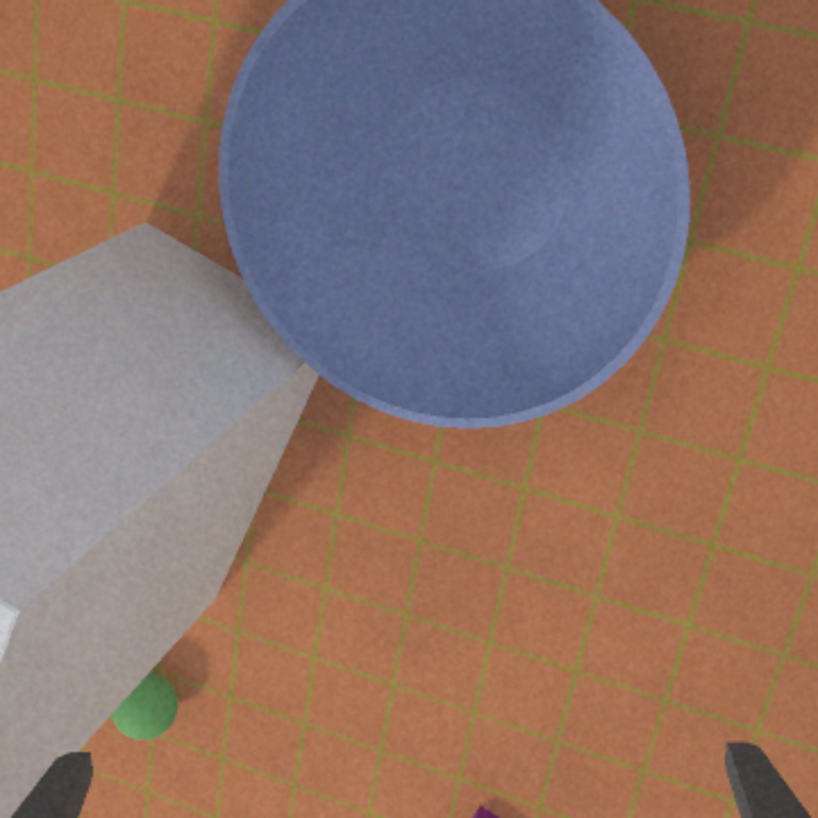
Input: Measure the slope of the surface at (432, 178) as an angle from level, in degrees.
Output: 0°
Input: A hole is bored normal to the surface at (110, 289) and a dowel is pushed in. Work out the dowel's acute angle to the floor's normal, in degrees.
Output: 90°
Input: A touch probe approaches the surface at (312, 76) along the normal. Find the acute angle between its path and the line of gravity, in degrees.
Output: 43°
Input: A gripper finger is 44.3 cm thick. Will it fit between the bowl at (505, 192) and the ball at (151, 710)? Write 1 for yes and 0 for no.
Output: 0
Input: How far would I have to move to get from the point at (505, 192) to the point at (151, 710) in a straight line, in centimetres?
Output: 29.8 cm
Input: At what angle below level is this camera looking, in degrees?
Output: 61°
